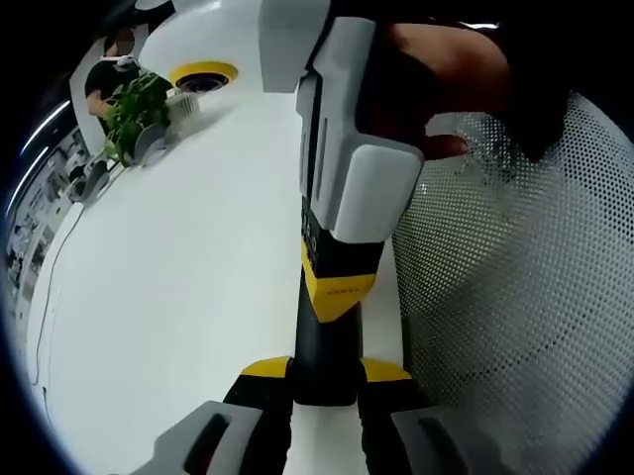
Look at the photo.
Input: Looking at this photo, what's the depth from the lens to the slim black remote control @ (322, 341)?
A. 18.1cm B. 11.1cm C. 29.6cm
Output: B. 11.1cm
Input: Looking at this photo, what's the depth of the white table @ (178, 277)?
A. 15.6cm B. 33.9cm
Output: A. 15.6cm
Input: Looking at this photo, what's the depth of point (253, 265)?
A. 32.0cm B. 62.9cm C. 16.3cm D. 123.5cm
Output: C. 16.3cm
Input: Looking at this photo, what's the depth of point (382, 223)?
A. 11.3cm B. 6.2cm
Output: B. 6.2cm
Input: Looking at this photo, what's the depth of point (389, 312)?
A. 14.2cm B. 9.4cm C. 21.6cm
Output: A. 14.2cm
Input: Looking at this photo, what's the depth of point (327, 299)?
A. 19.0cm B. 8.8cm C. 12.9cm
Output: B. 8.8cm
